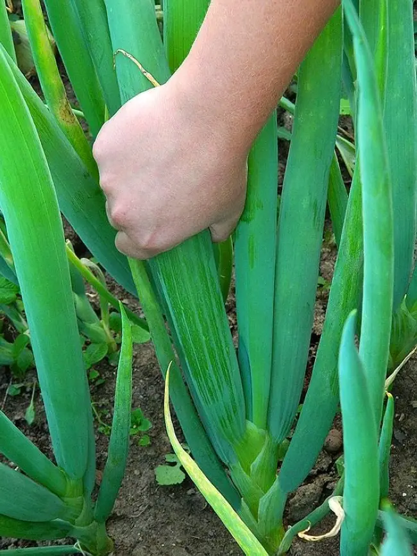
The hollow green leaf at x=303, y=223 is how far from the camera (millimetres)? 580 mm.
